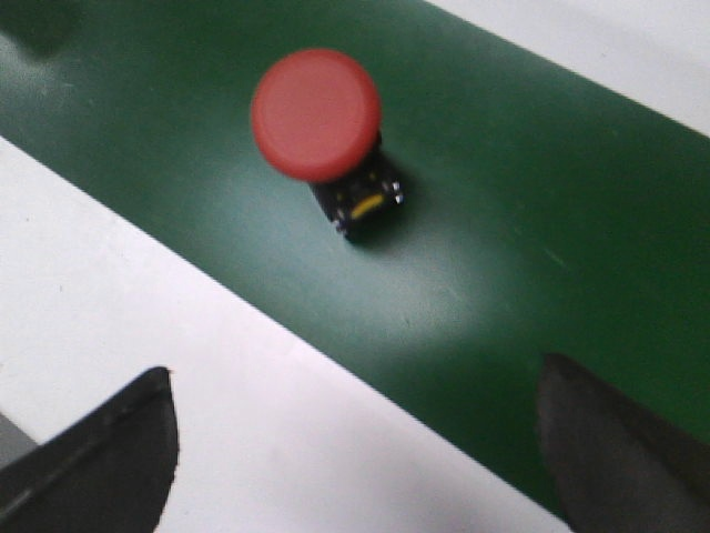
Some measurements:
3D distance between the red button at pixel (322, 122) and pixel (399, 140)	8.3 centimetres.
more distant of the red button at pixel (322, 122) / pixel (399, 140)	Pixel (399, 140).
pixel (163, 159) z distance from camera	24.2 centimetres.
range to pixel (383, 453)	27.3 centimetres.
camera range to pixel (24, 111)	25.7 centimetres.
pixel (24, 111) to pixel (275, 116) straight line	17.2 centimetres.
